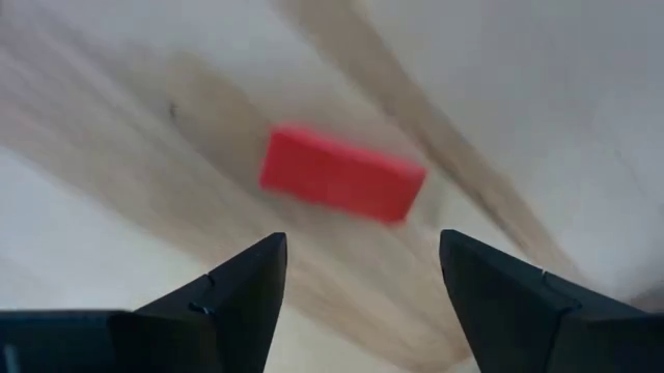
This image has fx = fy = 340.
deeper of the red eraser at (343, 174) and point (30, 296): point (30, 296)
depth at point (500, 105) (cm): 9.7
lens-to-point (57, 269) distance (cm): 13.0
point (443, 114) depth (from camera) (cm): 9.9
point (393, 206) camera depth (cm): 11.1
